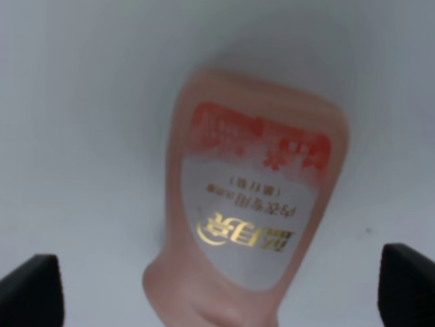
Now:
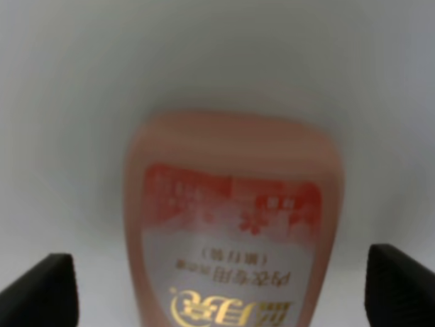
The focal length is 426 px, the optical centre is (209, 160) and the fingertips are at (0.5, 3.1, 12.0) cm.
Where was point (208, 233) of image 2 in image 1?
[237, 164]
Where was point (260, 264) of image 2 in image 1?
[274, 196]
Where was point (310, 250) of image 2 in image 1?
[314, 191]
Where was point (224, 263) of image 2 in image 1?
[246, 191]
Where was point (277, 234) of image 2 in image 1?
[292, 173]
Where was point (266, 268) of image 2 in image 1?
[278, 200]
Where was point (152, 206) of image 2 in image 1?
[197, 137]
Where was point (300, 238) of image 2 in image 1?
[309, 180]
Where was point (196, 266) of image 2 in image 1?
[223, 191]
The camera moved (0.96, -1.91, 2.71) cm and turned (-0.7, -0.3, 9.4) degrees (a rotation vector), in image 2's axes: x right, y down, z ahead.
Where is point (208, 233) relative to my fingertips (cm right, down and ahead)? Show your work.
Same point in image 1: (237, 164)
Lens distortion: small
With the camera's turn undone = (237, 164) rotated by (0.7, 0.3, -9.4) degrees = (239, 154)
Shift in y = 154 - 233 = -79 px
Pixels from centre = 154 - 160 = -6 px
Depth = (focal length * move down - pixels from centre * move ahead) / shift = (426 * (-1.91) - (-6) * 2.71) / (-79) = (-813.66 - (-16.26)) / (-79) = -797.4 / (-79) = 10.1 cm
Right of the camera = (x - centre x) * depth / focal length = (208 - 209) * 10.1 / 426 = 0.0 cm
Down from the camera = (y - centre y) * depth / focal length = (233 - 160) * 10.1 / 426 = 1.7 cm
Offset = (right, down, depth) - fingertips = (0.0, 1.7, 10.1) - (0.5, 3.1, 12.0) = (-0.5, -1.4, -1.9) cm
Would the fingertips close on that exact spot? no
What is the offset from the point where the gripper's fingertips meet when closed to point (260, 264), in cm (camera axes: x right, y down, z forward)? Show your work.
Same point in image 1: (274, 196)
Lens distortion: small
With the camera's turn undone = (274, 196) rotated by (0.7, 0.3, -9.4) degrees = (281, 180)
Shift in y = 180 - 264 = -84 px
Pixels from centre = 180 - 160 = 20 px
Depth = (focal length * move down - pixels from centre * move ahead) / shift = (426 * (-1.91) - 20 * 2.71) / (-84) = (-813.66 - 54.2) / (-84) = -867.86 / (-84) = 10.3 cm
Right of the camera = (x - centre x) * depth / focal length = (260 - 209) * 10.3 / 426 = 1.2 cm
Down from the camera = (y - centre y) * depth / focal length = (264 - 160) * 10.3 / 426 = 2.5 cm
Offset = (right, down, depth) - fingertips = (1.2, 2.5, 10.3) - (0.5, 3.1, 12.0) = (0.7, -0.6, -1.7) cm
Would the fingertips close on that exact spot? maybe
